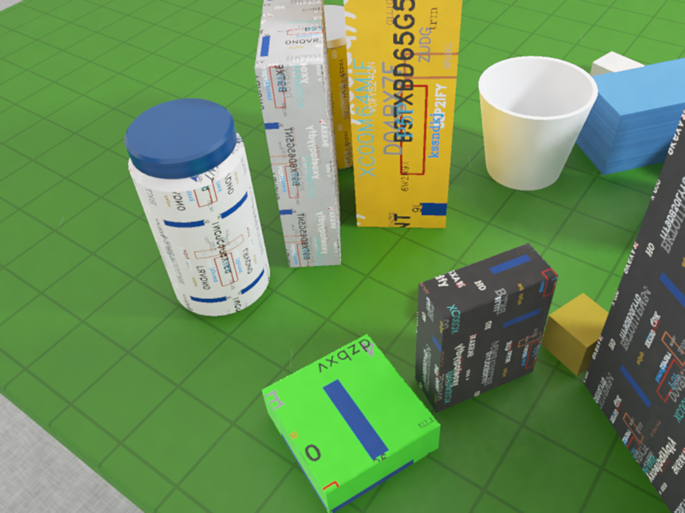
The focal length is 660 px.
Operator: What's the camera depth reading for the cup located at 527,138 (mm)?
Robot: Around 491 millimetres.
Operator: Camera distance of the jar located at 199,203 (mm)?
Robot: It's 385 millimetres away.
Operator: the point at 371,350 further from lens than the point at 548,71
(yes/no)
Robot: no
Operator: The box located at 300,127 — depth (mm)?
Robot: 403 millimetres, roughly.
Operator: Under 730 millimetres from the camera, the point at 640,190? (yes/no)
Robot: yes
